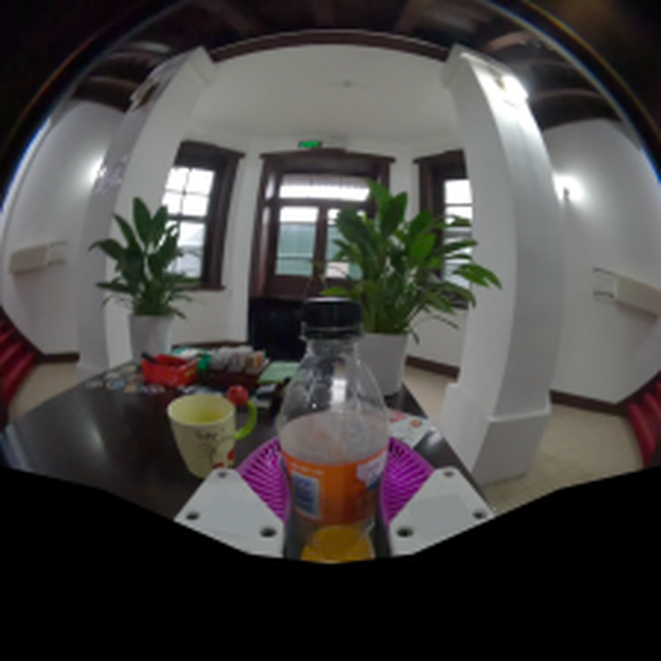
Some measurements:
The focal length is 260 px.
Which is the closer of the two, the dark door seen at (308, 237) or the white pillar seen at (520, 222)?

the white pillar

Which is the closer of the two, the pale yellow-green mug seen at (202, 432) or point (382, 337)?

the pale yellow-green mug seen at (202, 432)

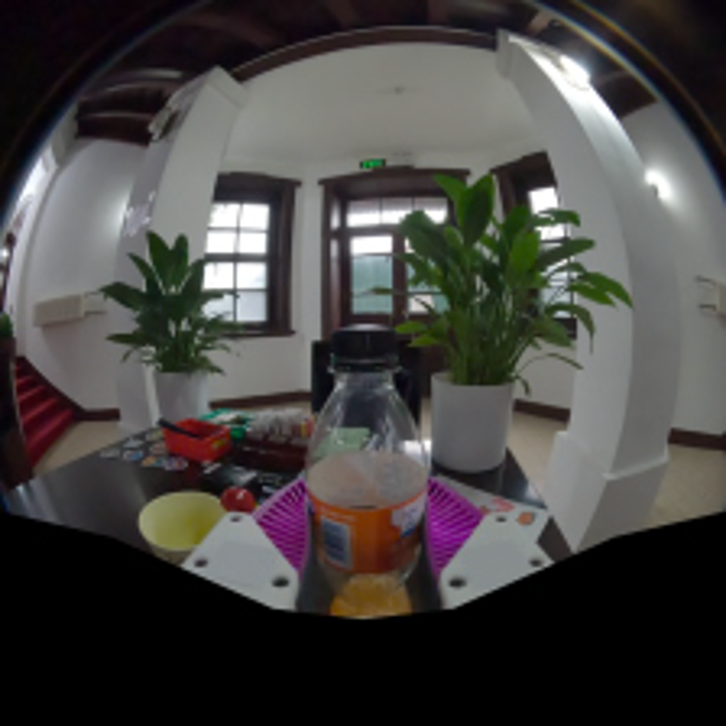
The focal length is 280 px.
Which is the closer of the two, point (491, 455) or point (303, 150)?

point (491, 455)

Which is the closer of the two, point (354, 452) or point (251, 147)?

point (354, 452)

